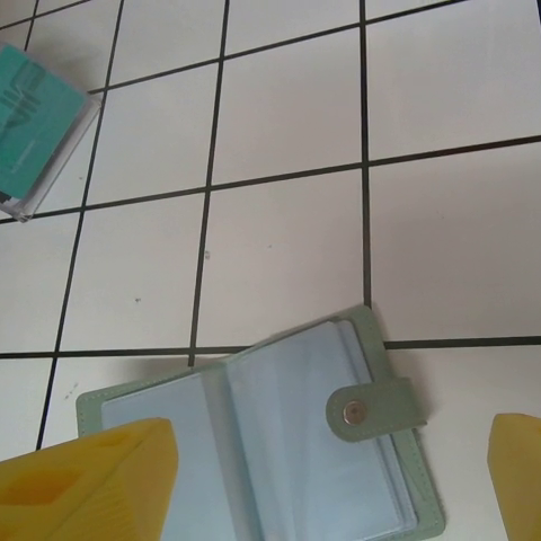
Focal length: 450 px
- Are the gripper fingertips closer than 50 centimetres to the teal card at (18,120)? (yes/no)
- Yes
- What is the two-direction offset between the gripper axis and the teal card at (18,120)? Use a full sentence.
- The in-plane displacement from the gripper axis to the teal card at (18,120) amounts to 21.1 centimetres to the left and 3.3 centimetres up.
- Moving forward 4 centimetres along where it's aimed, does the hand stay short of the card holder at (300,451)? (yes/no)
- Yes
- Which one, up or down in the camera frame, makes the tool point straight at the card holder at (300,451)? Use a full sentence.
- In image space, the end effector points at the card holder at (300,451) after moving down.
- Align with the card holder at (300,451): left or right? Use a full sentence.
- Compared with the jaws, the card holder at (300,451) is off to the left.
